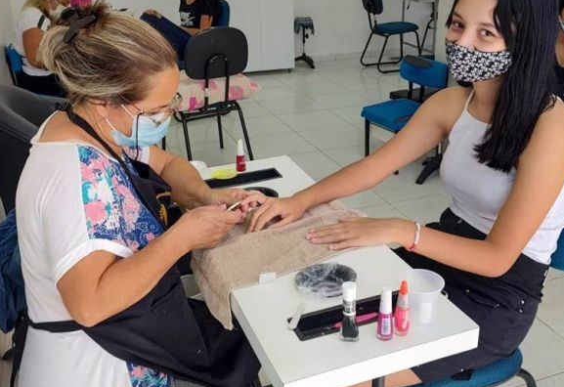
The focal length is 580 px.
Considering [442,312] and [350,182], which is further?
[350,182]

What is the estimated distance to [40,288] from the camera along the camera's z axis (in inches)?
45.4

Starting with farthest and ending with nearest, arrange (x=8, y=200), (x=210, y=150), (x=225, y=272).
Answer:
(x=210, y=150) → (x=8, y=200) → (x=225, y=272)

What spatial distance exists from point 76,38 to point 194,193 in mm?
597

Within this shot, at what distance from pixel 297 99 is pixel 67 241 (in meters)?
4.58

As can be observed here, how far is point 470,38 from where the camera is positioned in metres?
1.33

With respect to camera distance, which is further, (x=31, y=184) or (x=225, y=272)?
(x=225, y=272)

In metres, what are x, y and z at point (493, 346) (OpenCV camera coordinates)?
(0.49, 0.35, 1.33)

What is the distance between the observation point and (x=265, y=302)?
3.80 ft

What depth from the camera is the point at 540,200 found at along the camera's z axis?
1.24 meters

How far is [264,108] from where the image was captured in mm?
5186

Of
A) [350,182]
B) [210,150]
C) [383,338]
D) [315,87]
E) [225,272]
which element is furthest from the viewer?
[315,87]

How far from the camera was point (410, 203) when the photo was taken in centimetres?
330

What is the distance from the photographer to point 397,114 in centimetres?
355

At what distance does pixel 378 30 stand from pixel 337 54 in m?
0.86

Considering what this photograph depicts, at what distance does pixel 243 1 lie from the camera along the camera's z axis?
5951 millimetres

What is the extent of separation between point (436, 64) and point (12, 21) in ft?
13.7

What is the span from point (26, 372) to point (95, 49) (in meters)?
0.66

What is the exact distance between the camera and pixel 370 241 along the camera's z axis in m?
1.31

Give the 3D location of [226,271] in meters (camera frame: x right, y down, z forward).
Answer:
(-0.12, 0.17, 1.27)

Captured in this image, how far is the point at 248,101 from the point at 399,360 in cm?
459

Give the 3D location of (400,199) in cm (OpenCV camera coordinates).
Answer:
(68, 4, 335)
